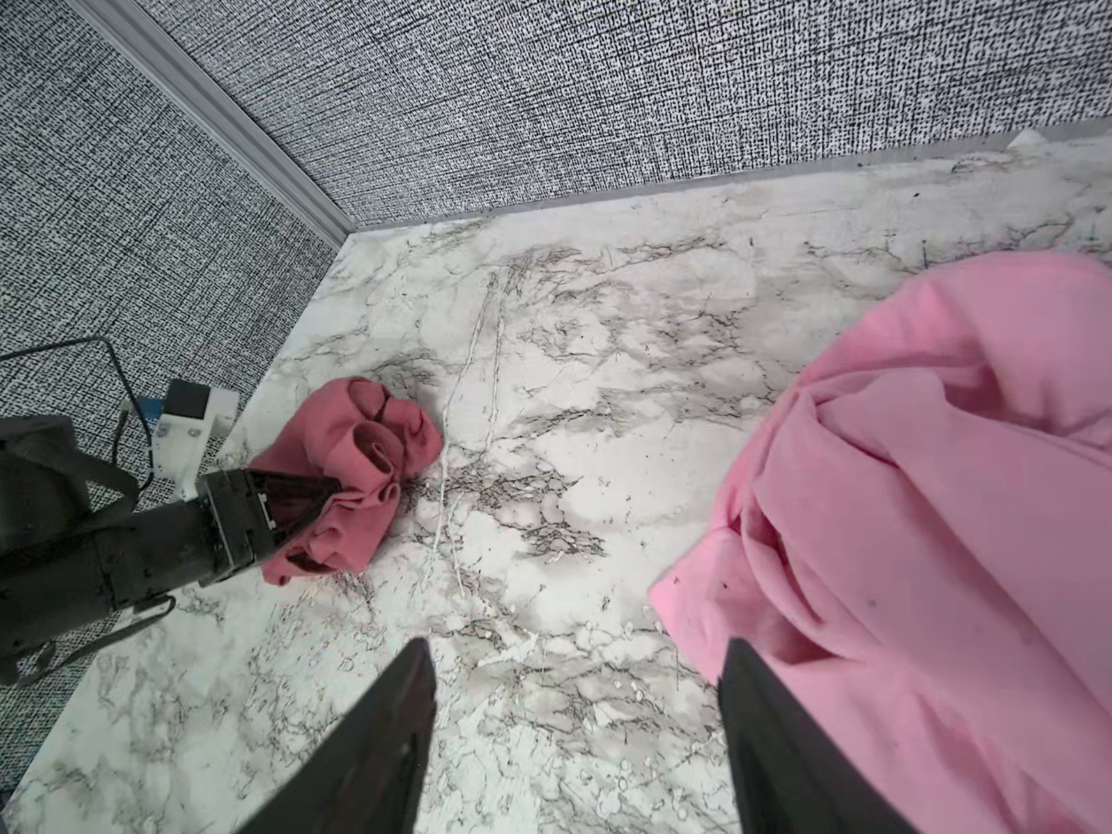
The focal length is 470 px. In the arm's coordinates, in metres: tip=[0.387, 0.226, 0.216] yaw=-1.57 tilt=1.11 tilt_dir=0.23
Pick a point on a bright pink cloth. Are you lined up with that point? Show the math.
Bright pink cloth: pixel (945, 505)
Going straight down, the gripper lands at: (738, 708)
Gap right in the image ≈ 0.096 m
Gap up in the image ≈ 0.049 m
Image right, in the arm's axes = (cos(yaw), sin(yaw)) = (cos(-1.57), sin(-1.57)) = (0.001, -1.000)
Image up, in the arm's axes = (-sin(yaw), cos(yaw)) = (1.000, 0.001)
Move = gap right × image right + gap up × image up = 0.096 × (0.001, -1.000) + 0.049 × (1.000, 0.001) = (0.049, -0.096) m
New position = tip + move = (0.387, 0.226) + (0.049, -0.096) = (0.436, 0.130) m
Length of the move = √(0.049² + (-0.096)²) = 0.108 m
Lined up (within 0.02 m)? 0.108 ≥ 0.02, so no
